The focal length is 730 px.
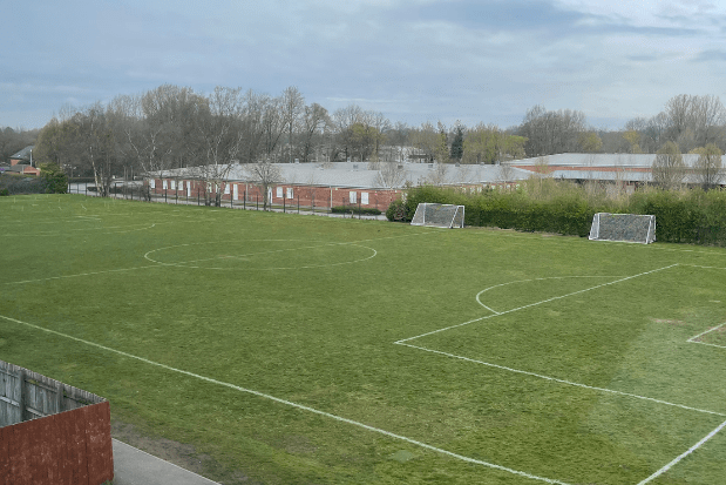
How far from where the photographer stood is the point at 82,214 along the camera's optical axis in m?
52.8

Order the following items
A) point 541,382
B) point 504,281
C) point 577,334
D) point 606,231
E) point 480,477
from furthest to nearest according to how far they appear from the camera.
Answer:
point 606,231 → point 504,281 → point 577,334 → point 541,382 → point 480,477

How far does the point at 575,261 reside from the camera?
1175 inches

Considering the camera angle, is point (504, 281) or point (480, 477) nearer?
point (480, 477)

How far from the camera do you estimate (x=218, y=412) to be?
12084mm

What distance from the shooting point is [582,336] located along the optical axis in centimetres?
1702

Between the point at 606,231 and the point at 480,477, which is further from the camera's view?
the point at 606,231

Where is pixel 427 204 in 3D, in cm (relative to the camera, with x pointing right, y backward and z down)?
(412, -4622, -239)

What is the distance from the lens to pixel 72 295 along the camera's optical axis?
2184 cm

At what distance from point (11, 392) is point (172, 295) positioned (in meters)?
11.4

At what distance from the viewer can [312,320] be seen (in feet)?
61.7

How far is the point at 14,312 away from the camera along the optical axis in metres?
19.5

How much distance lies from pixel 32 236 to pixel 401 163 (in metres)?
36.0

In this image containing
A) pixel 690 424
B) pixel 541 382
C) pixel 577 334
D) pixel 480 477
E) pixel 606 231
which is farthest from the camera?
pixel 606 231

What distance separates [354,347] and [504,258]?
15.6 meters

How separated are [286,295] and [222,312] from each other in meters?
2.88

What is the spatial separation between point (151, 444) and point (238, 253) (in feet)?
70.3

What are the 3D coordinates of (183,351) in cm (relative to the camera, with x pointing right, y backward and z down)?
(-383, -1578, 234)

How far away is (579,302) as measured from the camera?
21.1 meters

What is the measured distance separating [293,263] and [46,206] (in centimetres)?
3968

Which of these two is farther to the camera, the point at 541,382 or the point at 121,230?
the point at 121,230

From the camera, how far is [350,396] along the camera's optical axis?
42.2ft

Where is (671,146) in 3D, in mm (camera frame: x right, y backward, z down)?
(28233, -65476, -8804)
